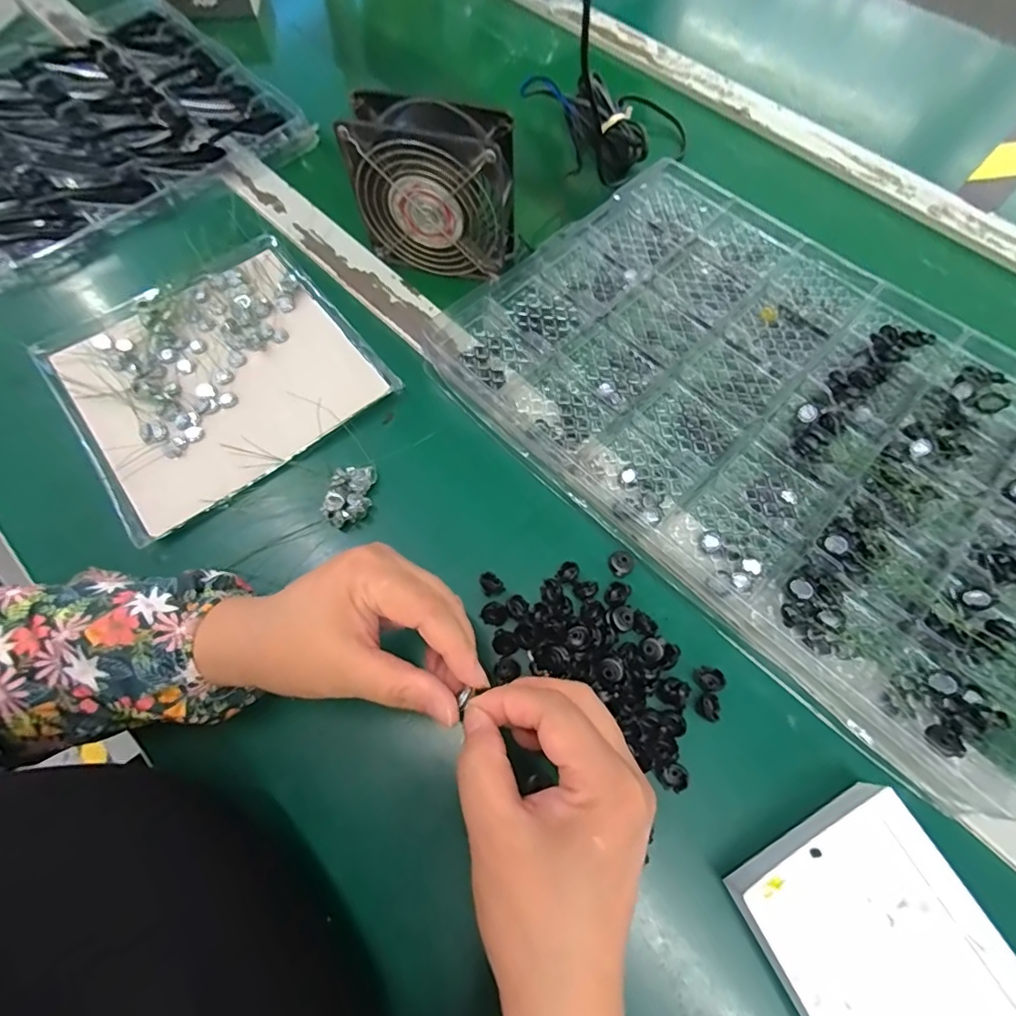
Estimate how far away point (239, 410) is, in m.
0.37
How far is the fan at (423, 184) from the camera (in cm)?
39.9
